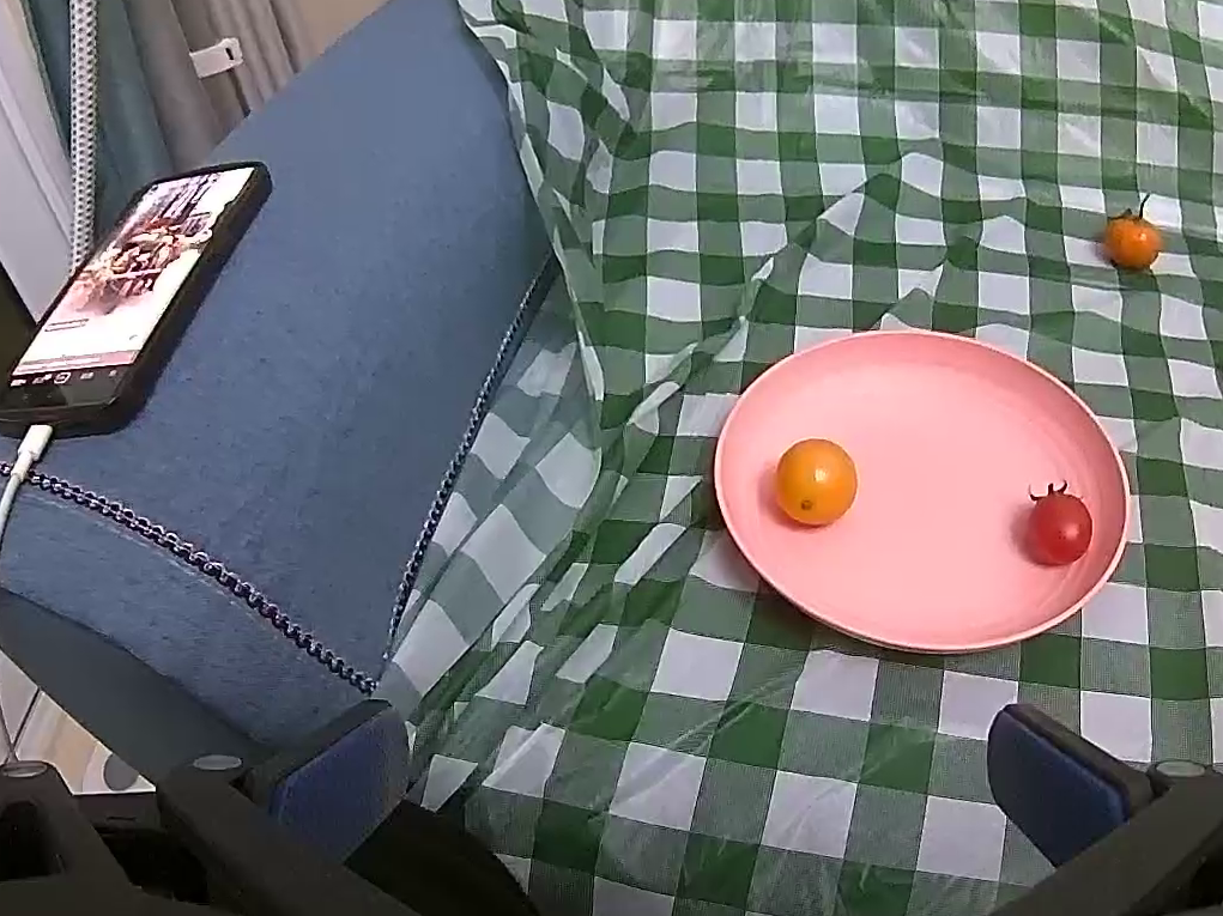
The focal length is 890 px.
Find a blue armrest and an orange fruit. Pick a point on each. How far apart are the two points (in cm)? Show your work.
Blue armrest: at (345, 366), depth ≈ 32.9 cm
Orange fruit: at (816, 480), depth ≈ 39.6 cm
Gap in the image plane ≈ 19.6 cm
Depth gap = 39.6 − 32.9 = 6.7 cm
Total distance = √(gap in the image plane² + depth gap²) = √(19.6² + 6.7²) = 20.7 cm
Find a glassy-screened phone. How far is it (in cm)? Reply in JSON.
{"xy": [141, 295], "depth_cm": 29.4}
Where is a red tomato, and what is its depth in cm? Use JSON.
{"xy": [1058, 528], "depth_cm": 38.1}
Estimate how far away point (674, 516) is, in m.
0.409
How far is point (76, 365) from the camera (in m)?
0.269
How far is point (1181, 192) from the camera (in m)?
0.566
